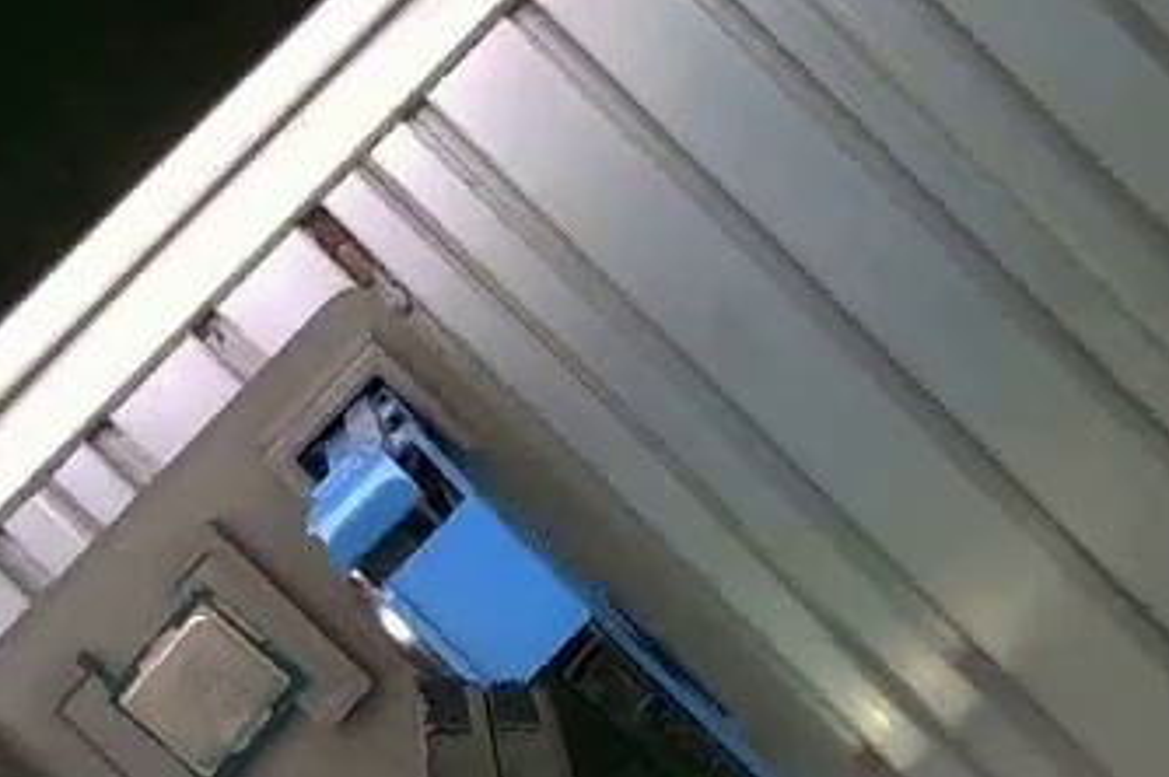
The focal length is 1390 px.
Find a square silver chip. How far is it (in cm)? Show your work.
Position in the image: (201, 687)
Edge pixels: (155, 644), (256, 736)
Span in pixels = sqrt((256 - 155)^2 + (736 - 644)^2) = 137 px
Real span ≈ 3.5 cm
Distance = focal length * real span / span in pixels = 1390 * 3.5 / 137 = 35.5 cm
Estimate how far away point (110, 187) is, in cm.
119.7
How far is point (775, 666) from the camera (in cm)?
37.3
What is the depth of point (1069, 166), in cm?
38.2
